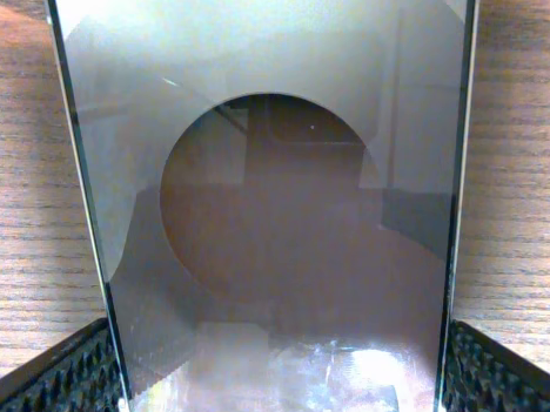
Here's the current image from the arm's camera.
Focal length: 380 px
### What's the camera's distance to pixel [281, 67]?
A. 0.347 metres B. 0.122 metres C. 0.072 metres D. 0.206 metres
C. 0.072 metres

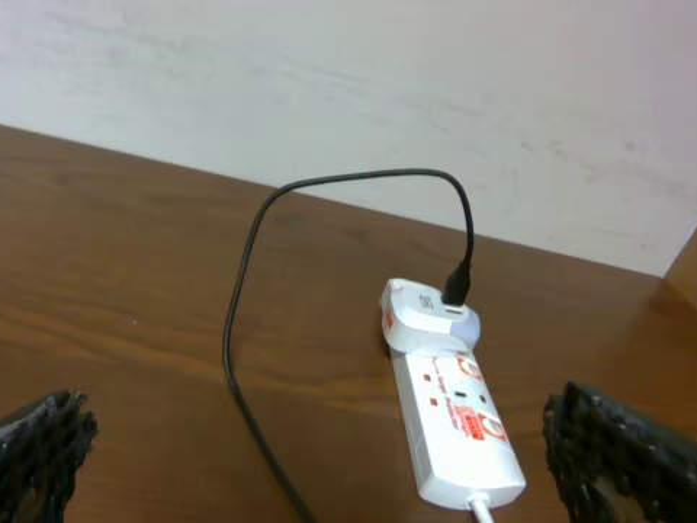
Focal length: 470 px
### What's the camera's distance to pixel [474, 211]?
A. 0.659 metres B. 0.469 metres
A. 0.659 metres

